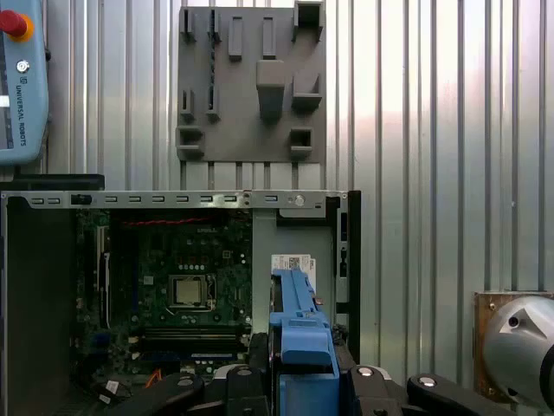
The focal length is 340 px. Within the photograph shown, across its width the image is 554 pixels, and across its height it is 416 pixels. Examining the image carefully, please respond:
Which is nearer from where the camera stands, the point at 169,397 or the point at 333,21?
the point at 169,397

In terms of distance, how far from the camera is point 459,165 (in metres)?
0.46

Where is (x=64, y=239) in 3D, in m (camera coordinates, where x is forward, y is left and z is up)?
(0.444, 0.278, -0.036)

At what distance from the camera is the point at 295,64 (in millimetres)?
460

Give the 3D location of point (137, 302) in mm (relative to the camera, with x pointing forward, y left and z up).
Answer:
(465, 191, -123)

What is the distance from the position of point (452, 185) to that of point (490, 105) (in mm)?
122

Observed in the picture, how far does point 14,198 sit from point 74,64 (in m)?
0.23

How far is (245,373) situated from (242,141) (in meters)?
0.37

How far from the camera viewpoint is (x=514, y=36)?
46.2cm

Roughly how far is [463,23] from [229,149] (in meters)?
0.36

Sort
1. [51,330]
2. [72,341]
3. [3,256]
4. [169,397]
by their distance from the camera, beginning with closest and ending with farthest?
[169,397] → [3,256] → [51,330] → [72,341]

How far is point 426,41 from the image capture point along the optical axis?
0.46 meters

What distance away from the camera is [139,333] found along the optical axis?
46.6 cm

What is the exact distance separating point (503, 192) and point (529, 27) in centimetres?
22.7

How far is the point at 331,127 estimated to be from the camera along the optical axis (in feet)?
1.50

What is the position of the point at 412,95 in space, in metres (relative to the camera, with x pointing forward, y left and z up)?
(0.463, -0.184, 0.158)

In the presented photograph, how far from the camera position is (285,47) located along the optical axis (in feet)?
1.51

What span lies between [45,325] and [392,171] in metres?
0.47

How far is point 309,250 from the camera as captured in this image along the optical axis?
0.33 metres

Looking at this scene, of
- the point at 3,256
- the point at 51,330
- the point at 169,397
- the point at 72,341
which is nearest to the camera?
the point at 169,397

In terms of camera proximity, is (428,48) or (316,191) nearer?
(316,191)

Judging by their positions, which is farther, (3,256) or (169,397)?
(3,256)

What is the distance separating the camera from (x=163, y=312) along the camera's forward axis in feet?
1.53
